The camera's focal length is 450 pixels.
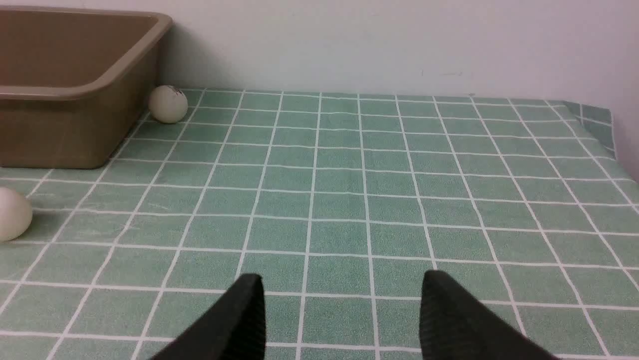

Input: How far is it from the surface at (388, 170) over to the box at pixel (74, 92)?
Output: Approximately 274 mm.
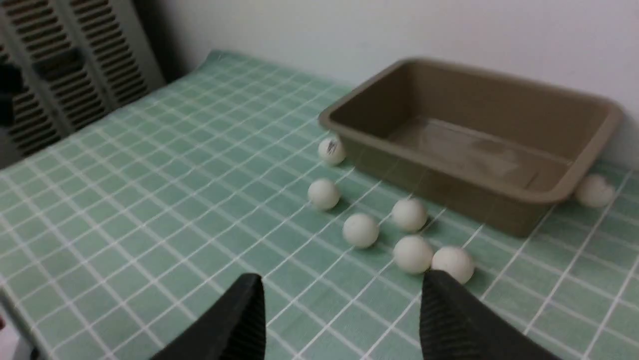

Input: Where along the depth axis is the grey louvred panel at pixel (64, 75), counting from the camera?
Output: The camera is 964 mm from the grey louvred panel at pixel (64, 75).
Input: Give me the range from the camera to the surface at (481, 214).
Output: The camera is 500 mm from the surface at (481, 214).
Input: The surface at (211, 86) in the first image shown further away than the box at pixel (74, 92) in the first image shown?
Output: Yes
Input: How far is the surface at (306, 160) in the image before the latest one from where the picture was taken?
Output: Depth: 448 mm.
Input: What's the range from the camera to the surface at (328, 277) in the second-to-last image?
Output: Around 323 mm.
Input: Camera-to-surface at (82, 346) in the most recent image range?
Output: Somewhere near 458 mm.
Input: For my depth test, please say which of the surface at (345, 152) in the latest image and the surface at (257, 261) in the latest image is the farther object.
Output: The surface at (345, 152) in the latest image is further away.
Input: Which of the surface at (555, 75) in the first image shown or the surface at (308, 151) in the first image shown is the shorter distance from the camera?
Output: That's the surface at (308, 151) in the first image shown.
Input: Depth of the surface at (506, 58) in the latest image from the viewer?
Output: Approximately 599 mm.
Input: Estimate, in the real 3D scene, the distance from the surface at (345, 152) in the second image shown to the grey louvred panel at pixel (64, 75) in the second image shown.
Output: About 703 mm.
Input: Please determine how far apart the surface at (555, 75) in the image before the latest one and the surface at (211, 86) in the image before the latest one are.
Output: It comes to 432 mm.
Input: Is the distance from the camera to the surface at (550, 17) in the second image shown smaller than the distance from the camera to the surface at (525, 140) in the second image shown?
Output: Yes
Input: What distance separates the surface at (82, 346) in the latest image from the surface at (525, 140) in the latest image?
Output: Just about 581 mm.
